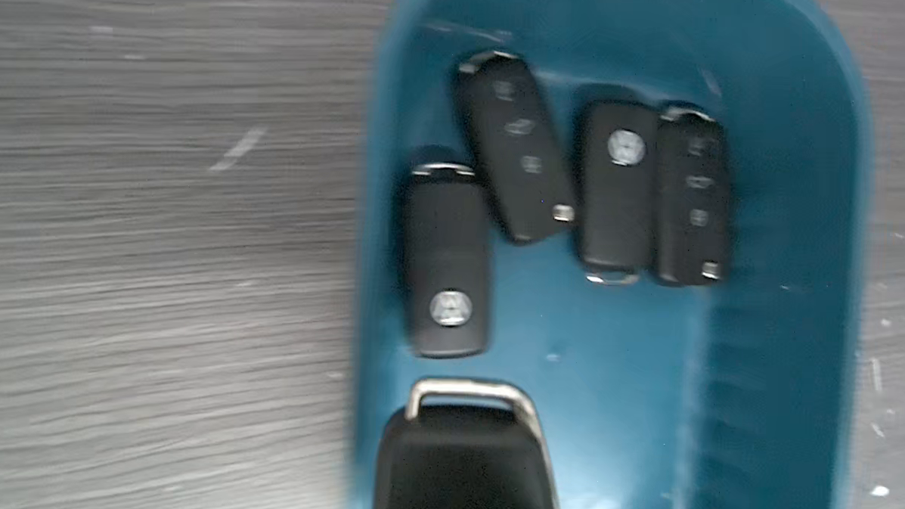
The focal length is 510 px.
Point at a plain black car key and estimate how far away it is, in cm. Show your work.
Location: (499, 98)
Edges: (476, 158), (554, 132)
Span in the image = √((554 − 476)² + (158 − 132)²) = 82 px
True span ≈ 3.1 cm
Depth = focal length × true span ÷ span in the image = 510 × 3.1 ÷ 82 = 19.3 cm
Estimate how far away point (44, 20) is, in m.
0.171
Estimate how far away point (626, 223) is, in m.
0.196
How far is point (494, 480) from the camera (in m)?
0.077
